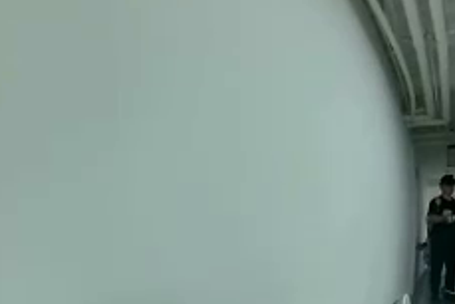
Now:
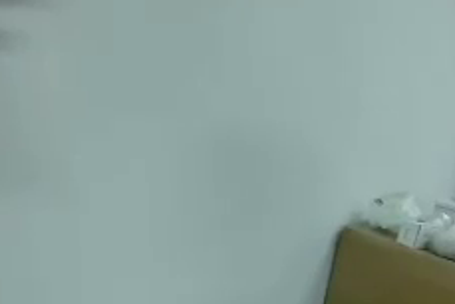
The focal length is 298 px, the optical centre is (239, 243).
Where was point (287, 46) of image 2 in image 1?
[198, 266]
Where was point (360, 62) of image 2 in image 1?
[277, 237]
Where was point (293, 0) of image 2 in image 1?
[200, 215]
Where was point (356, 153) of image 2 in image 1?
out of view
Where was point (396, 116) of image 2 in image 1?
[319, 263]
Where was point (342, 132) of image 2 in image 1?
out of view
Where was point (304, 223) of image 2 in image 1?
out of view
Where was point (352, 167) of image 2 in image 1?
out of view
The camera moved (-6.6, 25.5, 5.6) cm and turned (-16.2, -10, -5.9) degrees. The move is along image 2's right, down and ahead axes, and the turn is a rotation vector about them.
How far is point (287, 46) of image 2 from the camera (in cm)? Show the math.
In image 1: (198, 266)
Lens distortion: too large to triangulate
Depth by eye: about 50.7 cm
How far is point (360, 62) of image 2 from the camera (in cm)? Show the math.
In image 1: (277, 237)
Lens distortion: too large to triangulate
Depth by eye: about 67.9 cm
